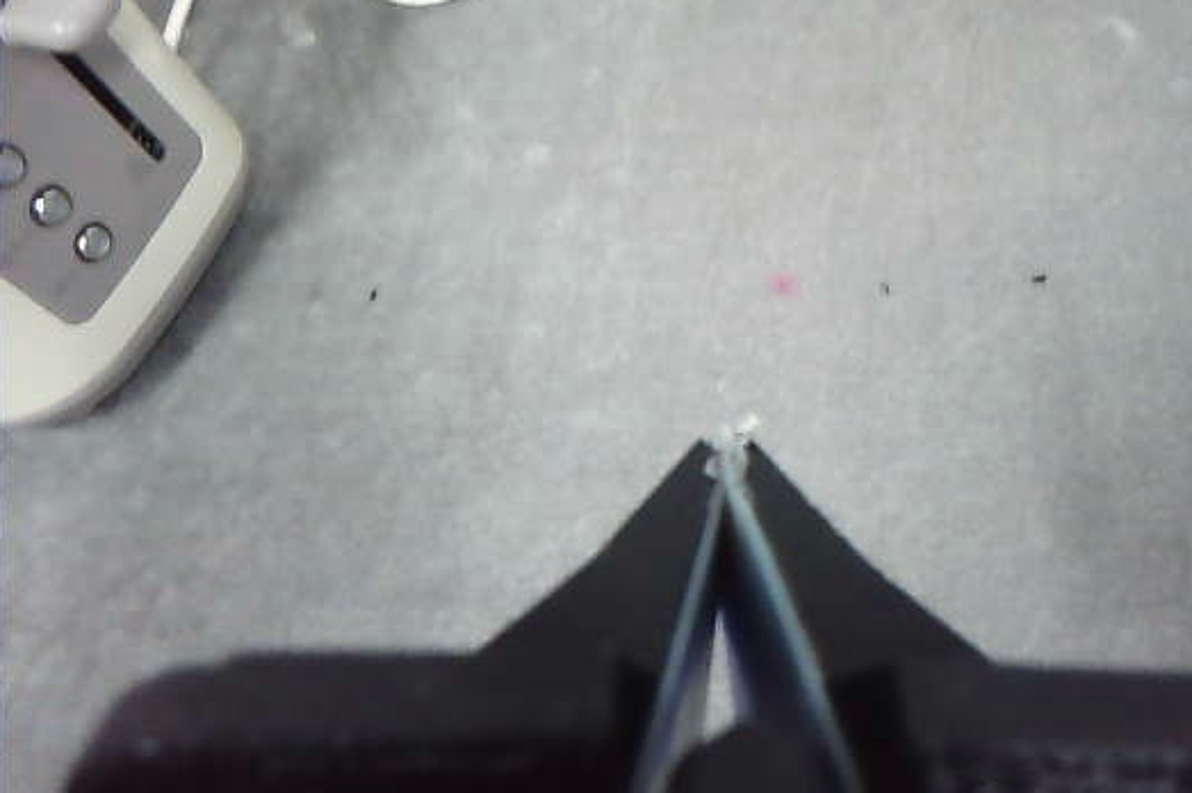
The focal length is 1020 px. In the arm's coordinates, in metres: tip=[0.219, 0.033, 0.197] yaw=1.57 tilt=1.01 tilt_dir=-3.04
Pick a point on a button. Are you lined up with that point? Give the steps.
Button: at (10, 167)
Spot straight below the gripper: (848, 756)
Gap right in the image ≈ -0.239 m
Gap up in the image ≈ 0.149 m
Image right, in the arm's axes = (cos(yaw), sin(yaw)) = (cos(1.57), sin(1.57)) = (0.001, 1.000)
Image up, in the arm's axes = (-sin(yaw), cos(yaw)) = (-1.000, 0.001)
Move = gap right * image right + gap up * image up = -0.239 * (0.001, 1.000) + 0.149 * (-1.000, 0.001) = (-0.149, -0.239) m
New position = tip + move = (0.219, 0.033) + (-0.149, -0.239) = (0.070, -0.206) m
Length of the move = sqrt((-0.149)^2 + (-0.239)^2) = 0.282 m
Lined up (within 0.02 m)? 0.282 >= 0.02, so no
